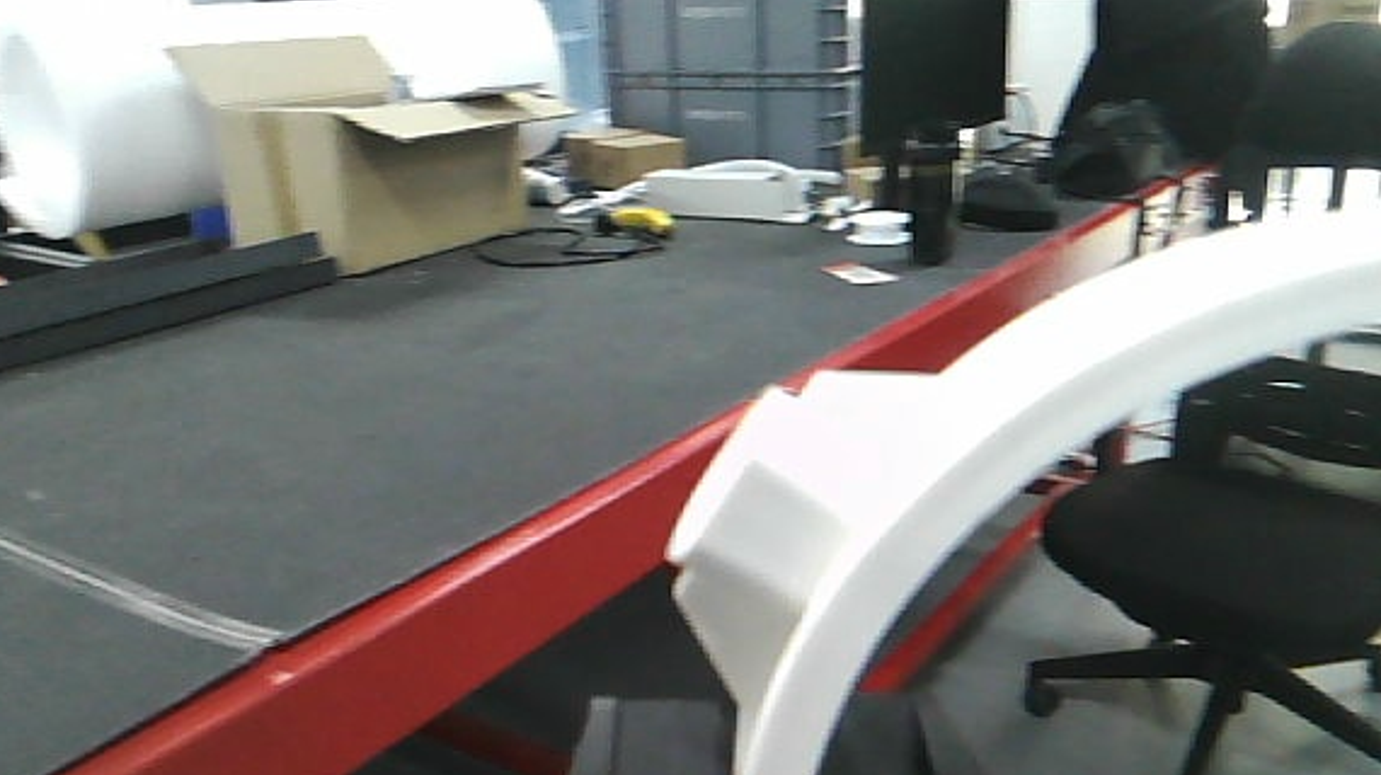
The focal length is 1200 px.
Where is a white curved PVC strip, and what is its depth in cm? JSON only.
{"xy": [841, 492], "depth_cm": 10.3}
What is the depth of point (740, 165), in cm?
228.2
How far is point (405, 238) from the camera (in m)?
1.83
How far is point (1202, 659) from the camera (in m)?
1.79
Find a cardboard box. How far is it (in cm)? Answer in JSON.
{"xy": [393, 182], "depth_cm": 179.4}
